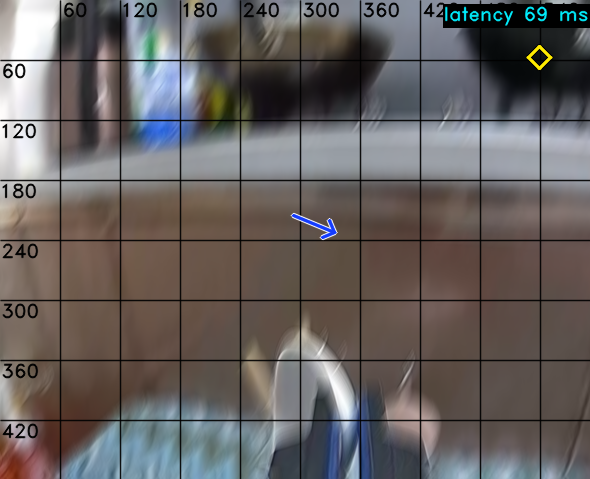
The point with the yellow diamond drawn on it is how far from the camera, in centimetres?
46.5
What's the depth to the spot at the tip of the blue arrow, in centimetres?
40.6
